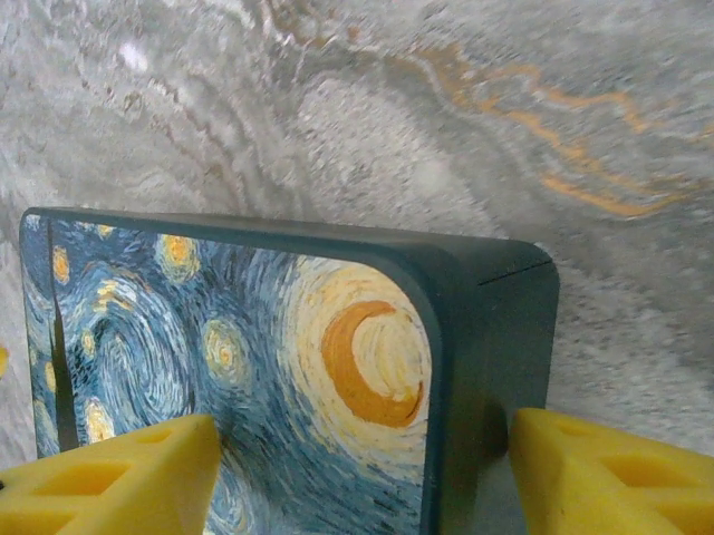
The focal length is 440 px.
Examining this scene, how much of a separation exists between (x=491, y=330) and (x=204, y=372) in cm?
6.9

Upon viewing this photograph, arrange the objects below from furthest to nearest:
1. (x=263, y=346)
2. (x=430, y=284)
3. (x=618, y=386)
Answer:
(x=618, y=386) > (x=263, y=346) > (x=430, y=284)

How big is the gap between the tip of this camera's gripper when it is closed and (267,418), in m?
0.021

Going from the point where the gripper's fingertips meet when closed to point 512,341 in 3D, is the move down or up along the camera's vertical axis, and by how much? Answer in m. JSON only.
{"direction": "up", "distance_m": 0.020}

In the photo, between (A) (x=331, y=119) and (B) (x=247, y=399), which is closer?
(B) (x=247, y=399)

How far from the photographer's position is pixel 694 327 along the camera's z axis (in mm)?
103

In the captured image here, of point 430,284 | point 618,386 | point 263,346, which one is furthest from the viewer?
point 618,386

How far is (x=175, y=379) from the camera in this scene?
0.380 feet

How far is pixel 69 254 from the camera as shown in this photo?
15.0 centimetres

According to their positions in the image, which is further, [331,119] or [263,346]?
[331,119]

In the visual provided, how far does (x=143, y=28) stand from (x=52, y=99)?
0.435 feet

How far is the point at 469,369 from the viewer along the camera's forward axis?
2.94 inches

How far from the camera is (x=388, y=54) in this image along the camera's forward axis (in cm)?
14.5

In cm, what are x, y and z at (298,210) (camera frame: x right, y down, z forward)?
(-2.5, -2.3, 17.6)

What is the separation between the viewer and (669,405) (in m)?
0.107

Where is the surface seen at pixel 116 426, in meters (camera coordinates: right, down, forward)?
(-0.079, 0.052, 0.140)

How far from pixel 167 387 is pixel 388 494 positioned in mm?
72

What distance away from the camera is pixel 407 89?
0.465ft

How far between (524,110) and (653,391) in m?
0.081

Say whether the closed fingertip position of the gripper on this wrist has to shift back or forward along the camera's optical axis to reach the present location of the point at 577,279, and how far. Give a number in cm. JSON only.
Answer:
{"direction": "forward", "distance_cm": 2.3}

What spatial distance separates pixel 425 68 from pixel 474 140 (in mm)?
29

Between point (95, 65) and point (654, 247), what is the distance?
0.310 metres

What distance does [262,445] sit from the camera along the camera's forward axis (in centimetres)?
9.6

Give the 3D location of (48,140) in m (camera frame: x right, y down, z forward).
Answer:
(-0.233, -0.095, 0.323)

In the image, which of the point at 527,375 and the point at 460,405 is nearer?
the point at 460,405

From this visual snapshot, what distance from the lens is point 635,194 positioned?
0.107 metres

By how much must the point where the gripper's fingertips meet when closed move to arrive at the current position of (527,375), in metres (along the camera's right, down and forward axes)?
(0.039, -0.010, 0.011)
